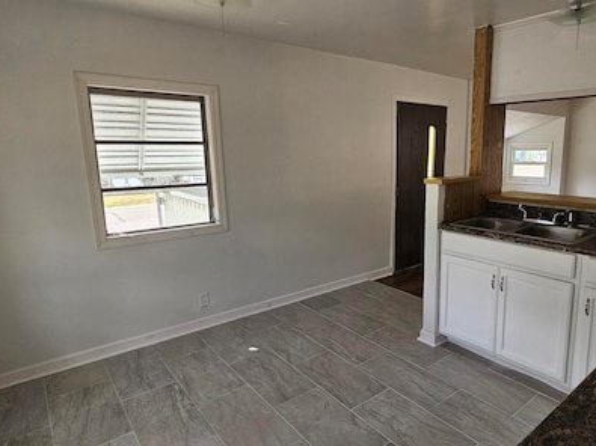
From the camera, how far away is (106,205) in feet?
9.76

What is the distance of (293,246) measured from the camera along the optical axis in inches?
147

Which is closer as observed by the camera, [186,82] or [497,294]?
[497,294]

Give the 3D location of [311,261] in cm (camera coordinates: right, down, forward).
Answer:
(15, 37, 387)

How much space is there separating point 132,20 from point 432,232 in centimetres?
240

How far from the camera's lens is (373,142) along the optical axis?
4011mm

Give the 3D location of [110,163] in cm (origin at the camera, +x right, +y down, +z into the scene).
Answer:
(-120, -39, 294)

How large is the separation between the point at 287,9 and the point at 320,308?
7.73ft

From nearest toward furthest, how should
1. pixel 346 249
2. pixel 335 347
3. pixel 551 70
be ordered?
pixel 551 70
pixel 335 347
pixel 346 249

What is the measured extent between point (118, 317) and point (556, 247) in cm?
288

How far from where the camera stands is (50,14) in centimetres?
261

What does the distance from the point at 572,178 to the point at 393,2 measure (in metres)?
3.40

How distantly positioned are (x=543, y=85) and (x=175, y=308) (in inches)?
120

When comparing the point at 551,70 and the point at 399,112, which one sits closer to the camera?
the point at 551,70

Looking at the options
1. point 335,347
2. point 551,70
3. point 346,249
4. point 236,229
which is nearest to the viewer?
point 551,70

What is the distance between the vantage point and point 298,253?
3.77 m

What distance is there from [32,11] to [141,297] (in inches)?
72.8

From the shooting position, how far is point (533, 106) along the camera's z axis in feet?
12.1

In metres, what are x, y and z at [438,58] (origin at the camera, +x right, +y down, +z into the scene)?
(1.30, -1.52, 3.54)

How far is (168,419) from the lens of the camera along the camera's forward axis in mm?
2296

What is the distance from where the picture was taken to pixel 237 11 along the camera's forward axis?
261cm

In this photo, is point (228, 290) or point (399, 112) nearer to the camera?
point (228, 290)

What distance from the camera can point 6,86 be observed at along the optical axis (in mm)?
2562
